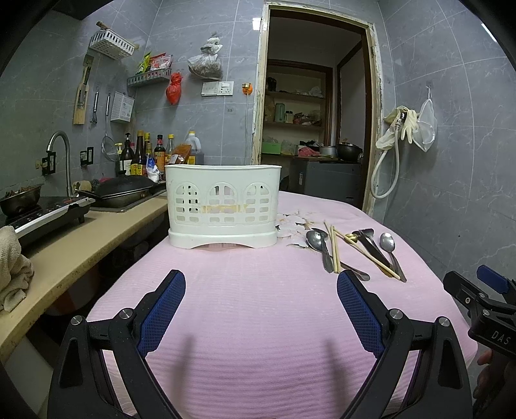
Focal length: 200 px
- Tapping the large silver spoon at (387,243) on its left edge sends it which way, toward the centre or away from the centre of the image?
[A] away from the centre
[B] toward the centre
- [A]
- Select true or false: the large silver spoon at (387,243) is to the left of the white perforated plastic utensil caddy at (215,204).
[A] true
[B] false
- [B]
